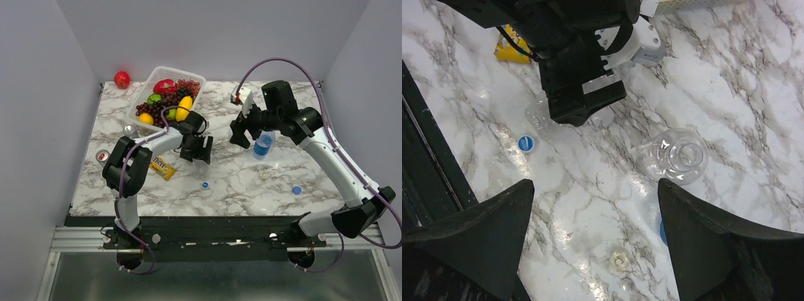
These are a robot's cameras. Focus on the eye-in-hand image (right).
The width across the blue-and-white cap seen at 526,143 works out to 28mm.
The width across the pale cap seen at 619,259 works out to 27mm.
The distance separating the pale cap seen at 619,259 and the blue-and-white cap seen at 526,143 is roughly 248mm.
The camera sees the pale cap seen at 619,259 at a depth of 411mm.
